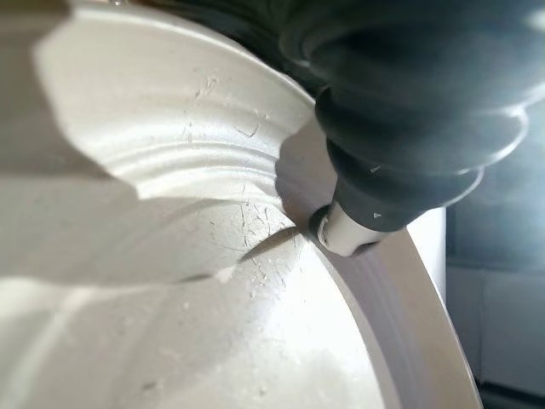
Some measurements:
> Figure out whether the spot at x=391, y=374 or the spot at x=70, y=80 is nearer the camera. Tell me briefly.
Closer: the spot at x=70, y=80
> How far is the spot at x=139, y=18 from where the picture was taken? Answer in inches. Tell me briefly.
The camera is 3.1 inches from the spot at x=139, y=18.
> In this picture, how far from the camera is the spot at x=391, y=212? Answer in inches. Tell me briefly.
3.0 inches, roughly.
